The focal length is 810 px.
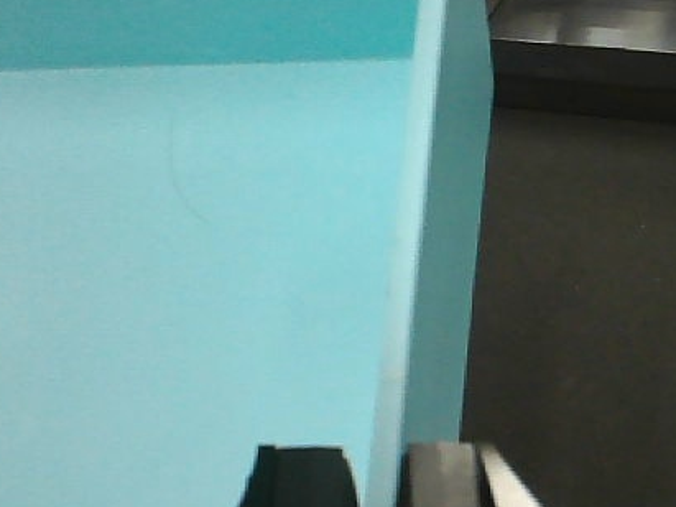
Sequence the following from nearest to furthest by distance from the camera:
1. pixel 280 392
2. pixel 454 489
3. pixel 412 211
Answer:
pixel 454 489 → pixel 412 211 → pixel 280 392

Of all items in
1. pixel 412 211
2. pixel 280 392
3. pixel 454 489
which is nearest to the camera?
pixel 454 489

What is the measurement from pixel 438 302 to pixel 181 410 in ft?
0.319

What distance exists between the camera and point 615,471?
0.557 meters

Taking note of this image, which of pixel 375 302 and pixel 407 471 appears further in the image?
pixel 375 302

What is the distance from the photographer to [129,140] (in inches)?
10.17

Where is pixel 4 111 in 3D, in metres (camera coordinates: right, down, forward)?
(-0.109, -0.046, 0.273)

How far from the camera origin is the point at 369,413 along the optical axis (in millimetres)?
223

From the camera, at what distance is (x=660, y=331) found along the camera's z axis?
0.652 metres

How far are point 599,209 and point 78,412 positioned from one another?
2.094 feet

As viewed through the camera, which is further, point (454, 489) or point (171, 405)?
point (171, 405)

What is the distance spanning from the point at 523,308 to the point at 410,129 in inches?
22.36

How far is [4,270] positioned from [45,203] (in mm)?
24

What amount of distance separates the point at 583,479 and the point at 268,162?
1.334 feet

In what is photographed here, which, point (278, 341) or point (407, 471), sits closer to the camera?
point (407, 471)

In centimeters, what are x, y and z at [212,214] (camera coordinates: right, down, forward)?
(-3.7, -1.1, 24.4)

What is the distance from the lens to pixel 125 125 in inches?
10.25

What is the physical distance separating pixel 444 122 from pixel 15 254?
155mm

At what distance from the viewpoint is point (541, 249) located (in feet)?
2.452

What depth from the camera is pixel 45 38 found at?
0.856 ft

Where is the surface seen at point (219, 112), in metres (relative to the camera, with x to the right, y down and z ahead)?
(-0.036, -0.043, 0.255)

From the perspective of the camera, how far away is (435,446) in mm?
112

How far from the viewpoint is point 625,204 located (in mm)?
779
